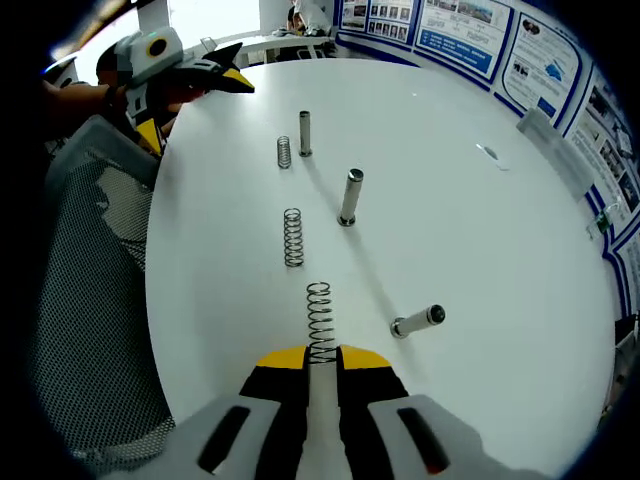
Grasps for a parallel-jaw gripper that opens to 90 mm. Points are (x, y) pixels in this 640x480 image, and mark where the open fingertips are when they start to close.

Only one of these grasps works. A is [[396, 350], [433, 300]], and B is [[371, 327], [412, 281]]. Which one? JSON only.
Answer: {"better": "A", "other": "slips"}

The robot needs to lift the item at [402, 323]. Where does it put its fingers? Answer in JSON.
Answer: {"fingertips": [[407, 300], [420, 345]]}

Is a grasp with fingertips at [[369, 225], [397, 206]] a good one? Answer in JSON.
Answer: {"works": false, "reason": "misses"}

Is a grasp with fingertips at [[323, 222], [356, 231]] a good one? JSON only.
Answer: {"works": false, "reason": "misses"}

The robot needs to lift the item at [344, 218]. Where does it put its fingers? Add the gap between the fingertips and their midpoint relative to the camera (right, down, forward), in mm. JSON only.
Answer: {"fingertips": [[331, 196], [369, 205]], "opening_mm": 33, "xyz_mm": [22, -39, 172]}

